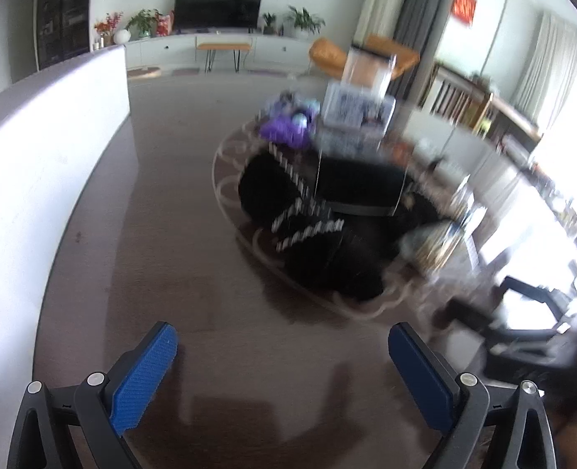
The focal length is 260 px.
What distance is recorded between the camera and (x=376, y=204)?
6.42 inches

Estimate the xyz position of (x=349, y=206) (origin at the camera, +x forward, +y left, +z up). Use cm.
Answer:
(16.3, -4.0, 1.9)

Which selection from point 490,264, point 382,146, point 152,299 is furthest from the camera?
point 382,146

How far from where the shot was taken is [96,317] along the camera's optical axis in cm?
11.2

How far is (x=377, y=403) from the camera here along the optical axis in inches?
4.43

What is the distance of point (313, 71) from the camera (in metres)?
2.20

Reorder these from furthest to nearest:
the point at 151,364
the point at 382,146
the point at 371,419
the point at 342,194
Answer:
1. the point at 382,146
2. the point at 342,194
3. the point at 371,419
4. the point at 151,364

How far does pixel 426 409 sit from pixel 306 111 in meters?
0.31

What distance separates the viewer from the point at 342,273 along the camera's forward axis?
0.13m

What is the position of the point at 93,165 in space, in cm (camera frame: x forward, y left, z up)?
(18.4, 18.2, 6.9)

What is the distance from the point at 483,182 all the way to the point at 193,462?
1.728 ft

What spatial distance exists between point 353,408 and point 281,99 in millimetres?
345

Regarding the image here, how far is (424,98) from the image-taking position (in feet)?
6.70

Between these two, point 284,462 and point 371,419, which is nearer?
point 284,462

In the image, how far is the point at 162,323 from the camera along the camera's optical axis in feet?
0.33

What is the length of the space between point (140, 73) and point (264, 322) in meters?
2.79

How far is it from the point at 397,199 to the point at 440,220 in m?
0.07

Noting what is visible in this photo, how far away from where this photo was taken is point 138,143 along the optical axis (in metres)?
0.23

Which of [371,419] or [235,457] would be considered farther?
[371,419]

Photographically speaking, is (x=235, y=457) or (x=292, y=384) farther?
(x=292, y=384)

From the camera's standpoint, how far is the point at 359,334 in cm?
14.0

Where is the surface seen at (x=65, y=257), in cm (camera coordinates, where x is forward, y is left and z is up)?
(12.9, 15.7, -1.3)

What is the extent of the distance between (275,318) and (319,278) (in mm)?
34
